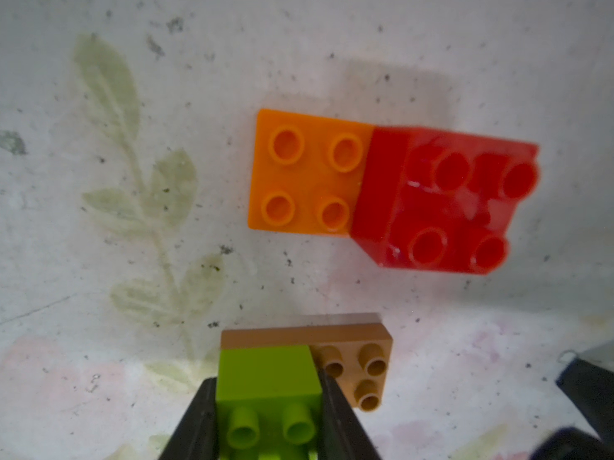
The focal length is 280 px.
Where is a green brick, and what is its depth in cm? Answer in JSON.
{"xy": [268, 397], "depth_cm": 8.1}
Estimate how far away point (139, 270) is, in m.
0.093
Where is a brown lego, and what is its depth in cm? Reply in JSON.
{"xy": [351, 349], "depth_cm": 10.0}
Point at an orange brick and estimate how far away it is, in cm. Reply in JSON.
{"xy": [310, 154], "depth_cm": 7.3}
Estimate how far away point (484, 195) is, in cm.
6.1
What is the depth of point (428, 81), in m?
0.080
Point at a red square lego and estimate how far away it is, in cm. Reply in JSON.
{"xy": [445, 185], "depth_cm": 5.9}
